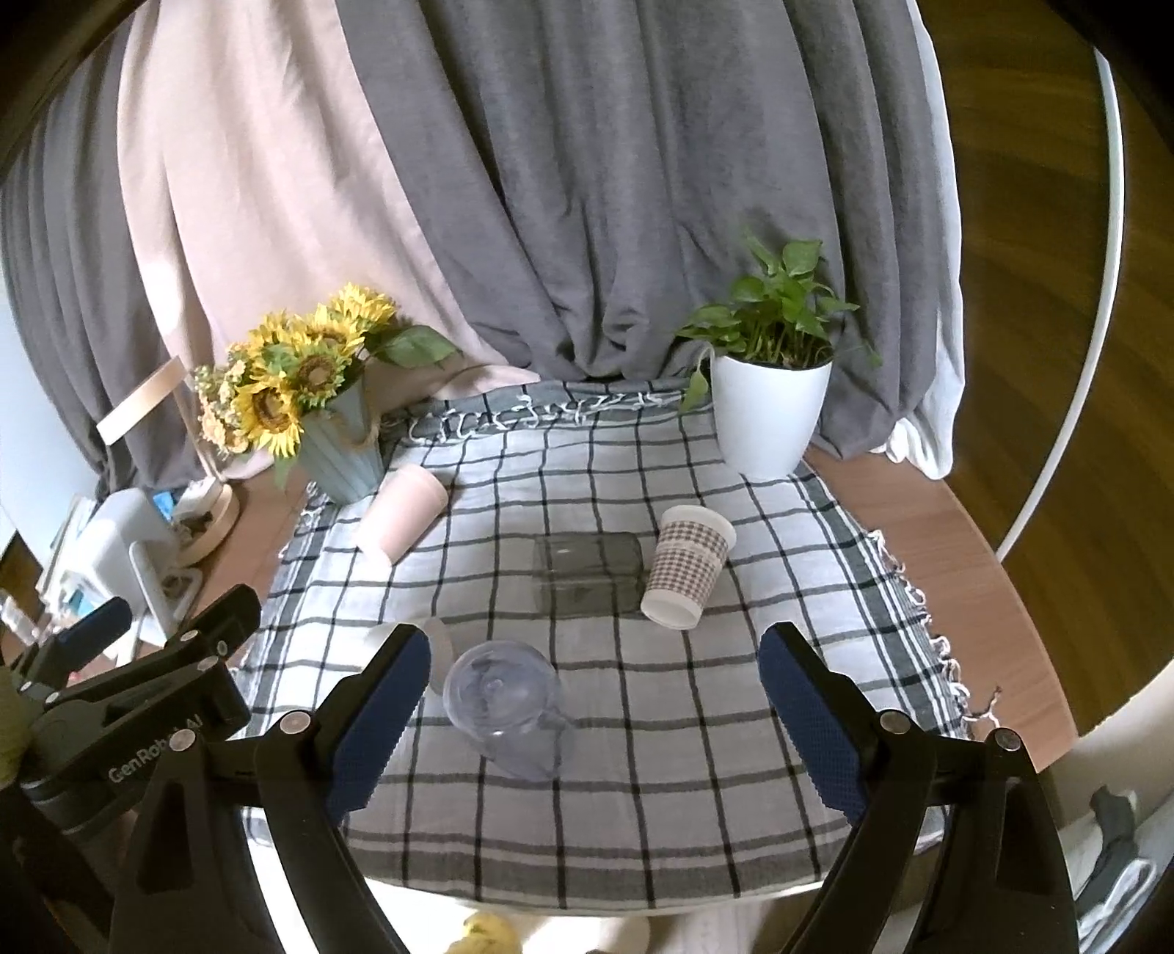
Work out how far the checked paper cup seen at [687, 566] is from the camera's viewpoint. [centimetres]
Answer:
About 36.7 cm.
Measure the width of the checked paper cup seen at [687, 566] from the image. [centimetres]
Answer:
Close to 6.0 cm.
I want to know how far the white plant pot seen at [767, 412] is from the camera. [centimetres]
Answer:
44.6 cm, roughly.
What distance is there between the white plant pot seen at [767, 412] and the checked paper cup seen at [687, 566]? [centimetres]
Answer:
Straight line: 19.9 cm.
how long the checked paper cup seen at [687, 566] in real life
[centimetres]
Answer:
Probably 10.9 cm.
